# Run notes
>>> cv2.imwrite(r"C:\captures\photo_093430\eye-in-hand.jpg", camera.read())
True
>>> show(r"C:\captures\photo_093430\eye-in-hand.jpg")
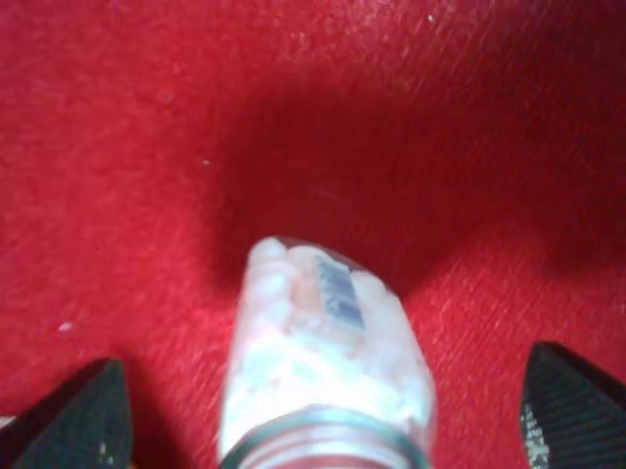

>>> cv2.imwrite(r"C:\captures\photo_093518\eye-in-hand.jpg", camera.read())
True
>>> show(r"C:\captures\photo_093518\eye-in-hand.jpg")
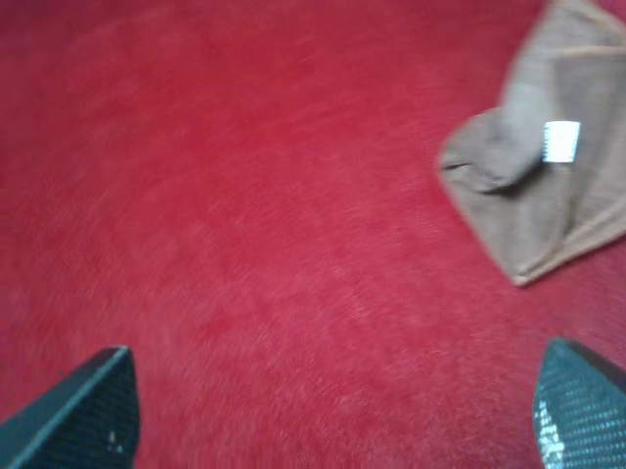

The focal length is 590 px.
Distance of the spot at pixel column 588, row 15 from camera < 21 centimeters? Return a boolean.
False

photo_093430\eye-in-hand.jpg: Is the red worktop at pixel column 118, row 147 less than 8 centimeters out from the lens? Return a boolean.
False

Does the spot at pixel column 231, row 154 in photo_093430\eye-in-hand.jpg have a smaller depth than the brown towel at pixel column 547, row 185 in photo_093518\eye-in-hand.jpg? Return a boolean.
True

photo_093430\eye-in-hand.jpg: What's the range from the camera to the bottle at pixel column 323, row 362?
10.1 centimeters.

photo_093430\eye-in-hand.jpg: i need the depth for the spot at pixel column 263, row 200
15.1 centimeters.

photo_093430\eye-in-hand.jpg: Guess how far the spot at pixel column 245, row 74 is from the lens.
14.1 centimeters.

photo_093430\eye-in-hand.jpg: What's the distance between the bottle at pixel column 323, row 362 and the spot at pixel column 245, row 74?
7.4 centimeters.

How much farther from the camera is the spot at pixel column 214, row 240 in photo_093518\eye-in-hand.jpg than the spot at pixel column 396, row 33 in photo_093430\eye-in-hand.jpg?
28.0 centimeters.

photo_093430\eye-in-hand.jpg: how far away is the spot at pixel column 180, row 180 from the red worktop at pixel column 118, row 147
1.6 centimeters.

